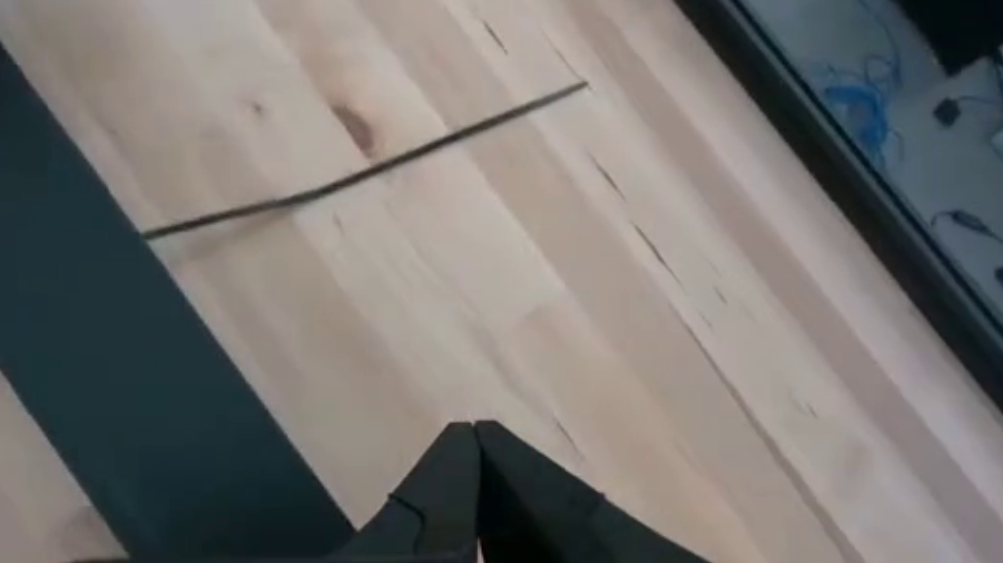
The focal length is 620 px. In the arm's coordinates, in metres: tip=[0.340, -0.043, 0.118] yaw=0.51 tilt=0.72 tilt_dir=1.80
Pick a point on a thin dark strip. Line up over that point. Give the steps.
Thin dark strip: pixel (305, 196)
Spot straight below the gripper: (378, 481)
Offset right in the image ≈ -0.029 m
Offset up in the image ≈ 0.099 m
Image right, in the arm's axes = (cos(yaw), sin(yaw)) = (cos(0.51), sin(0.51)) = (0.873, 0.488)
Image up, in the arm's axes = (-sin(yaw), cos(yaw)) = (-0.488, 0.873)
Move = offset right * image right + offset up * image up = -0.029 * (0.873, 0.488) + 0.099 * (-0.488, 0.873) = (-0.074, 0.072) m
New position = tip + move = (0.340, -0.043) + (-0.074, 0.072) = (0.266, 0.029) m
Distance to move = sqrt((-0.074)^2 + 0.072^2) = 0.103 m
Lined up before moving (within 0.02 m)? 0.103 >= 0.02, so no
